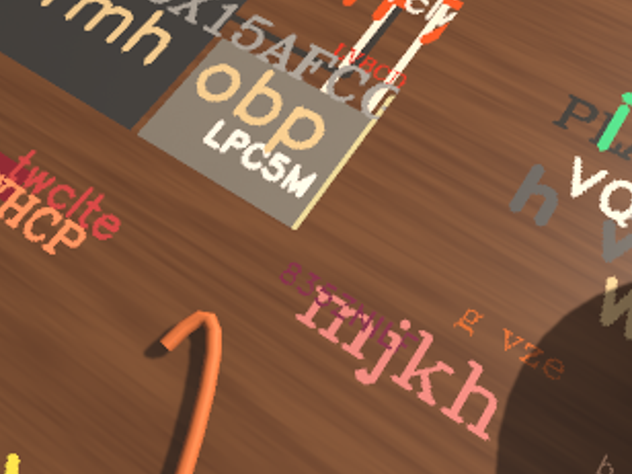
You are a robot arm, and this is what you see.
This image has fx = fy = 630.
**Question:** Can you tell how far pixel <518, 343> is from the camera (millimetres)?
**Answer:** 176

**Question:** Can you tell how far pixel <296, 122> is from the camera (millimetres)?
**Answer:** 209

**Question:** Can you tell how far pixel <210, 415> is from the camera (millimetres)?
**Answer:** 173

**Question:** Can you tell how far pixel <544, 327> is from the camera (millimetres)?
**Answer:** 177

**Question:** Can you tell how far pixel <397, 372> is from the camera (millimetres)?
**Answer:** 174

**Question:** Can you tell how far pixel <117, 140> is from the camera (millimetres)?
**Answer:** 210

